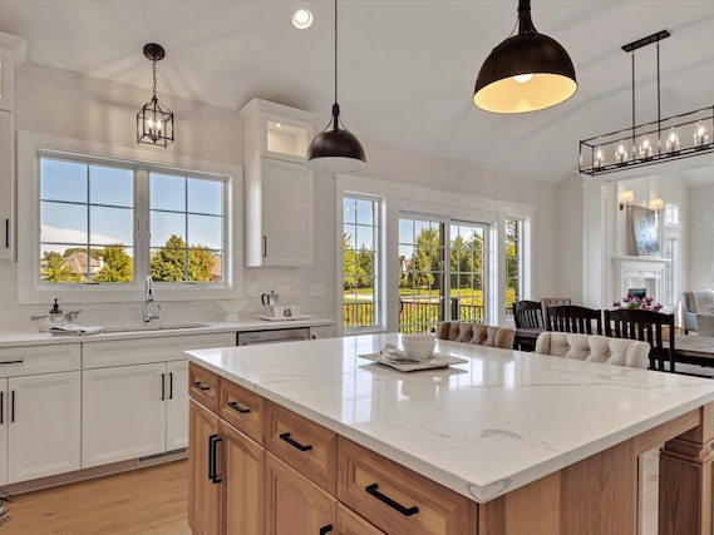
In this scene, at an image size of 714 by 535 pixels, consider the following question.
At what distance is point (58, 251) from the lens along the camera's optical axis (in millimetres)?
3327

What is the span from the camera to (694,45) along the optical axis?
400 cm

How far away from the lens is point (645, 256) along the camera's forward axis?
7.28 metres

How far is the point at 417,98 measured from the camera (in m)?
4.35

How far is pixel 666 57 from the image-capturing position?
13.6 ft

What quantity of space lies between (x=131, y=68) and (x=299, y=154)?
4.56 ft

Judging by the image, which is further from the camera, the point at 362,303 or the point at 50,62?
the point at 362,303

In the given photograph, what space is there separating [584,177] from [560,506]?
6.13 metres

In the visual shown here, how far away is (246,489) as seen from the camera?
1604mm

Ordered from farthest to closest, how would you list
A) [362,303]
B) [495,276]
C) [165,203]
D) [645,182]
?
[645,182] → [495,276] → [362,303] → [165,203]

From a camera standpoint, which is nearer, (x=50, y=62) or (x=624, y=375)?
(x=624, y=375)

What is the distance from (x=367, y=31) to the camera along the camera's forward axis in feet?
11.5

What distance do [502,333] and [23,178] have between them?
3.13 meters

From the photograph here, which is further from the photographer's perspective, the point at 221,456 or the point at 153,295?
the point at 153,295

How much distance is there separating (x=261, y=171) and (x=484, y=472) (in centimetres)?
331

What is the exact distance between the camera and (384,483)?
1.00 m

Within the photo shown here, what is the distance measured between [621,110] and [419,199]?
2360 mm

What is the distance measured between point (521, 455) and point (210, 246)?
3466 millimetres

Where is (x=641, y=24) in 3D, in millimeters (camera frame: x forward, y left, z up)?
(3738, -2277, 1946)

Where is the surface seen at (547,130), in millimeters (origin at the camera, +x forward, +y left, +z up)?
(5364, -2185, 1567)

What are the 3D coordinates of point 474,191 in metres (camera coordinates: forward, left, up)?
(5.70, -1.43, 0.93)

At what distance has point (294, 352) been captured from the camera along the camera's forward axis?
2.11 m

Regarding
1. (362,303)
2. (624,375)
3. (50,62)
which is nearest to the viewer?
(624,375)
